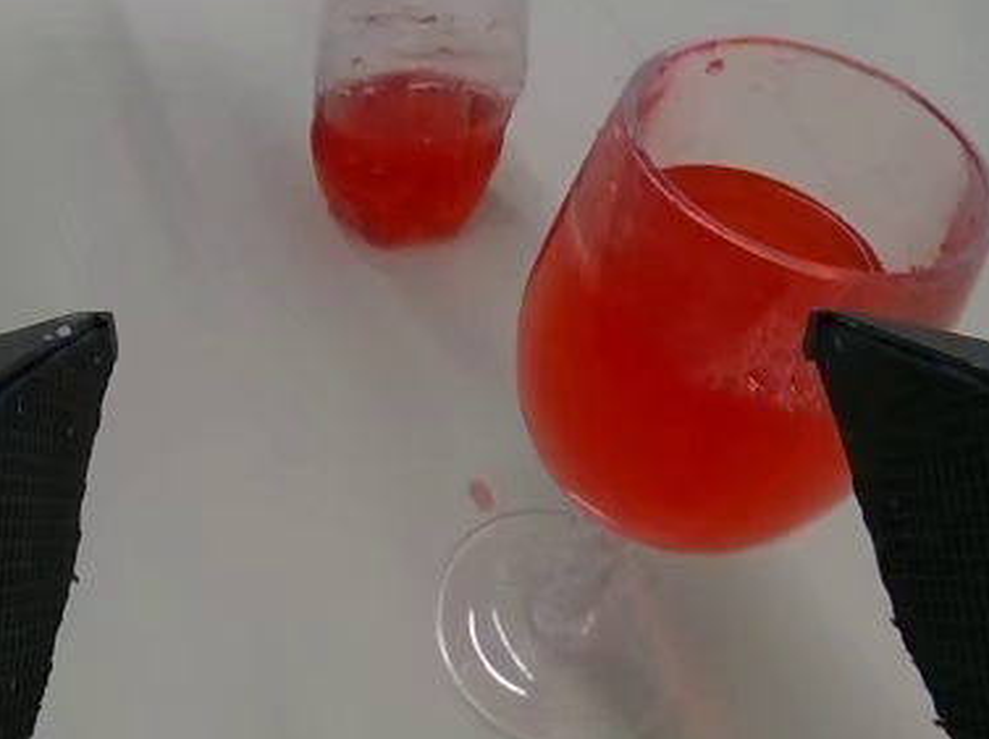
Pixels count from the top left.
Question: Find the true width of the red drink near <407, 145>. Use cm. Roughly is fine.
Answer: Something like 6 centimeters.

